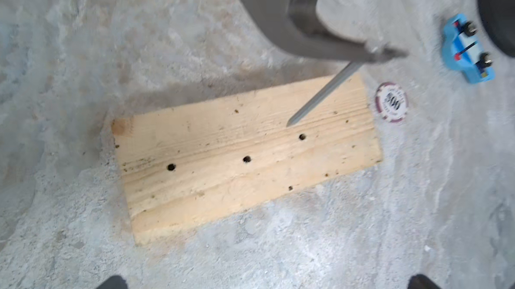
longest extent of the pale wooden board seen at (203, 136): 19.2 cm
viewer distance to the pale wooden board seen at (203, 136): 19.9 cm
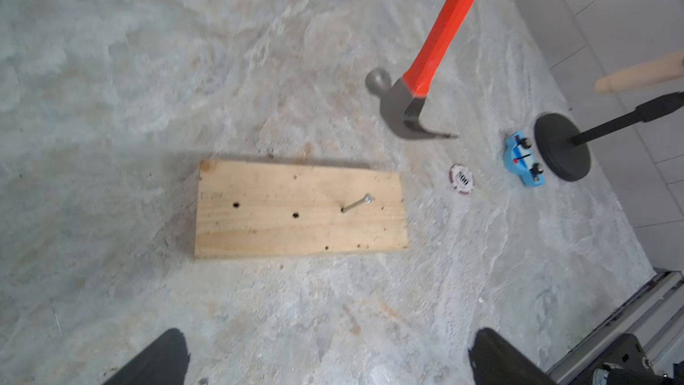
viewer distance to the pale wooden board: 24.9 cm
